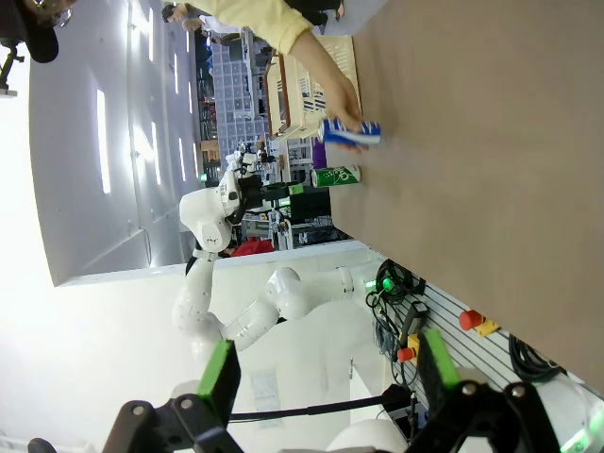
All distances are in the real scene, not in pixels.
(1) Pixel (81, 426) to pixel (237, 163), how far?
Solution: around 8.5 ft
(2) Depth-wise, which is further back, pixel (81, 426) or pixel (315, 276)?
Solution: pixel (81, 426)
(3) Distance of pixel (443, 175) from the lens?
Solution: around 1.8 ft
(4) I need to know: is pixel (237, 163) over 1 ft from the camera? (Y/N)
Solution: Y
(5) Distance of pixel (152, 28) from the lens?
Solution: around 14.2 ft
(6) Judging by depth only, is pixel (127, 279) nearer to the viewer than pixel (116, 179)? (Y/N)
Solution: Y
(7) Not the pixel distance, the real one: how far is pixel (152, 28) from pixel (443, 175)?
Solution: around 18.2 ft
